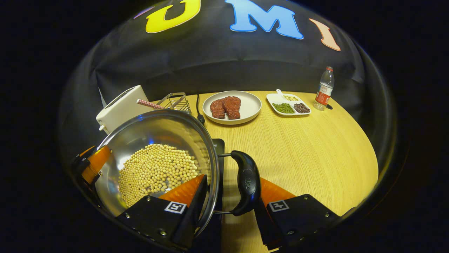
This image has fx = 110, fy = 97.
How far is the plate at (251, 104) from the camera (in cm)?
37.3
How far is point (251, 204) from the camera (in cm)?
7.4
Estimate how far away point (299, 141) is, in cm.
26.1
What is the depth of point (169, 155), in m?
0.181
